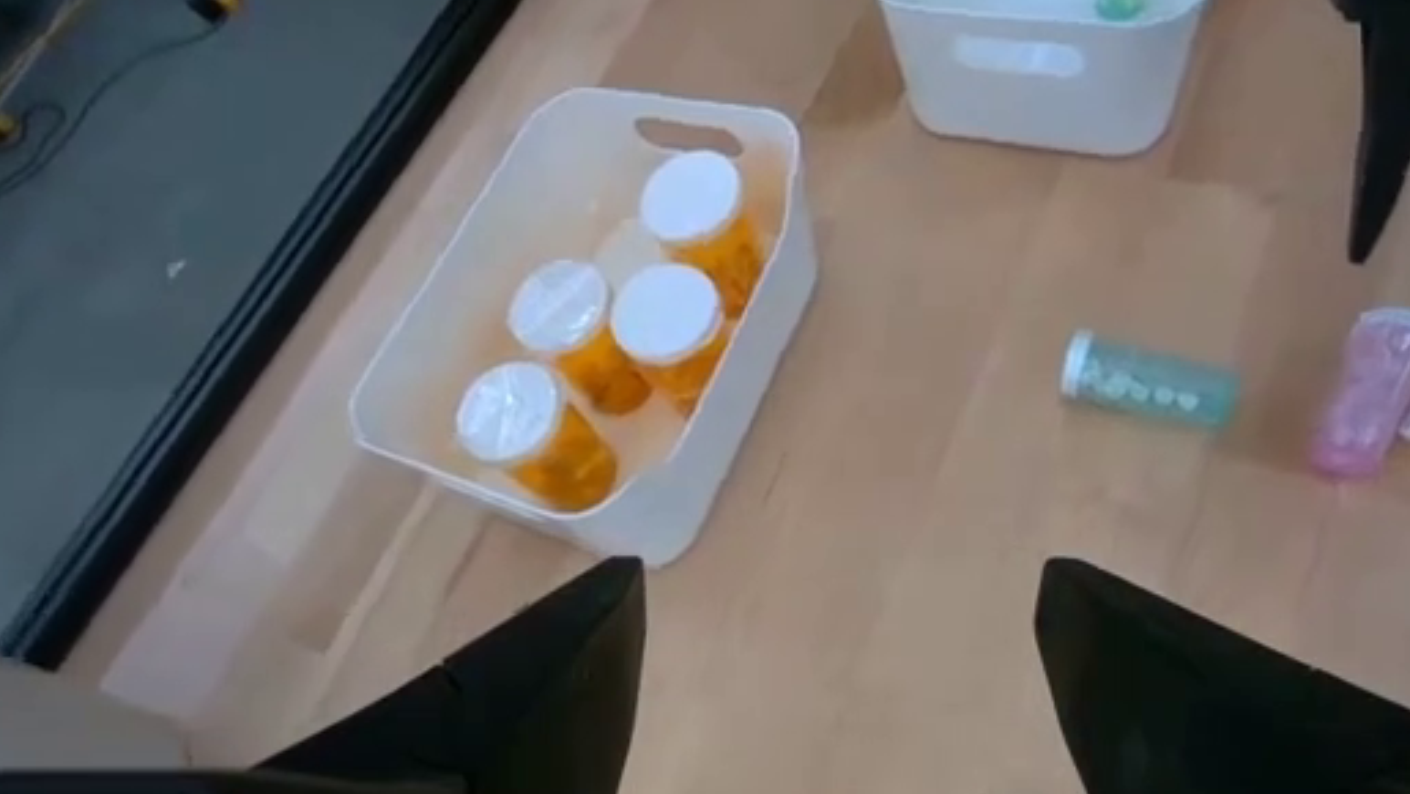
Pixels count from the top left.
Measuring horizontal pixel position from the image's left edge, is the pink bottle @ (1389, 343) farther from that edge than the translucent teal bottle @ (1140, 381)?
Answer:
yes
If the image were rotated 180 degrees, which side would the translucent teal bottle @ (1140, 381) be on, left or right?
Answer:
left
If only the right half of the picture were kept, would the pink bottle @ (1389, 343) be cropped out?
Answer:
no
